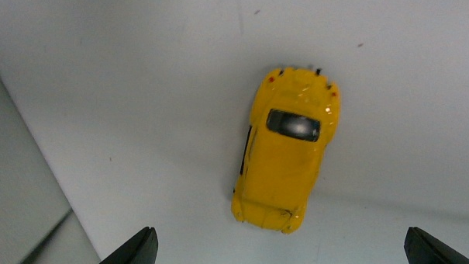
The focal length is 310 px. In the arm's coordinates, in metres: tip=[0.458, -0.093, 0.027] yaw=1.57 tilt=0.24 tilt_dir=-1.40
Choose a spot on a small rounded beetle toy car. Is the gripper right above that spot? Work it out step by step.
Small rounded beetle toy car: at (295, 109)
Going straight down, the gripper lands at: (294, 142)
Offset right in the image ≈ -0.002 m
Offset up in the image ≈ 0.013 m
Image right, in the arm's axes = (cos(yaw), sin(yaw)) = (cos(1.57), sin(1.57)) = (0.001, 1.000)
Image up, in the arm's axes = (-sin(yaw), cos(yaw)) = (-1.000, 0.001)
Move = offset right × image right + offset up × image up = -0.002 × (0.001, 1.000) + 0.013 × (-1.000, 0.001) = (-0.013, -0.002) m
Goal = tip + move = (0.458, -0.093) + (-0.013, -0.002) = (0.445, -0.095) m
Length of the move = √((-0.013)² + (-0.002)²) = 0.013 m
Lined up (within 0.02 m)? 0.013 < 0.02, so yes
